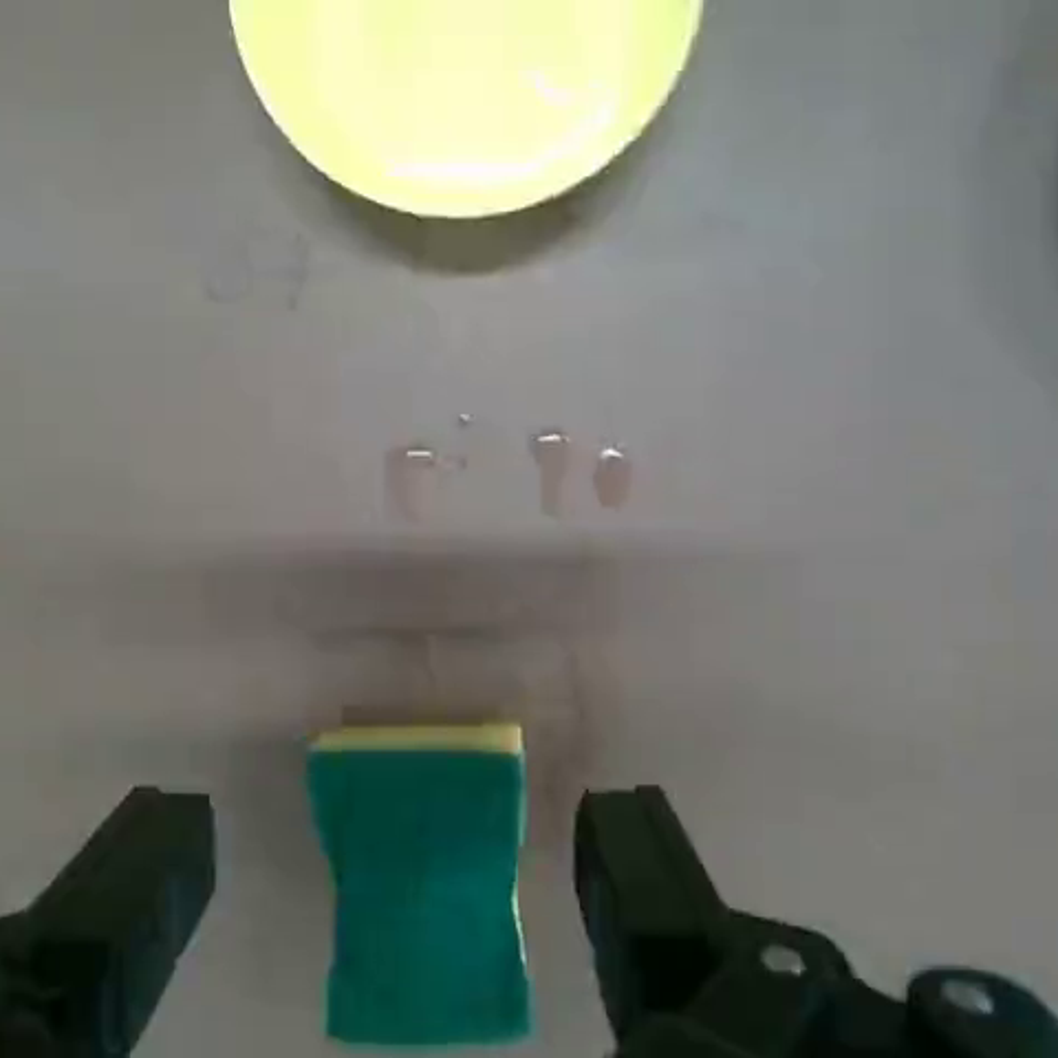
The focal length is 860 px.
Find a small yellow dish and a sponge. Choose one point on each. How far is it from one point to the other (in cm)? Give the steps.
Small yellow dish: at (463, 89), depth ≈ 25.2 cm
Sponge: at (419, 889), depth ≈ 27.1 cm
Offset across the image ≈ 24.6 cm
Depth offset = 27.1 − 25.2 = 1.9 cm
Straight-line distance = √(offset across the image² + depth offset²) = √(24.6² + 1.9²) = 24.7 cm
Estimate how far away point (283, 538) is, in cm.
28.4
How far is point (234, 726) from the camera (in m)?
0.295
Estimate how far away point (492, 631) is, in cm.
28.5
